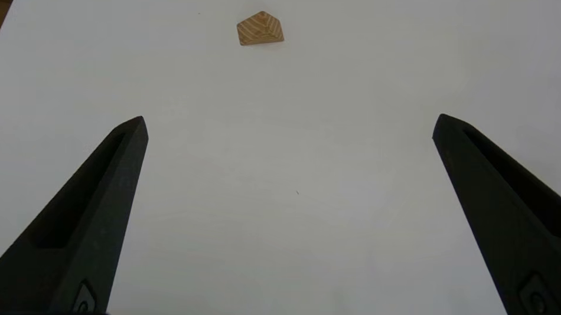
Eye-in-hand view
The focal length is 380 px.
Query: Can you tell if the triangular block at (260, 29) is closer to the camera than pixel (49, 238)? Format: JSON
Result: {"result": false}
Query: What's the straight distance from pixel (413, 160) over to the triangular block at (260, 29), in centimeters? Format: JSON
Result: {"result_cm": 21.5}
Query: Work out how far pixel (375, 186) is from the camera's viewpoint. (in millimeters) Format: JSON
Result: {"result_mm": 403}
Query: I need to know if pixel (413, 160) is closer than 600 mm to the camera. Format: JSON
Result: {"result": true}
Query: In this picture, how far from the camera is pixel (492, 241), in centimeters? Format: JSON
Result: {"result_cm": 9.4}
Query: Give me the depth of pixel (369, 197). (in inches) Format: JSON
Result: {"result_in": 15.7}
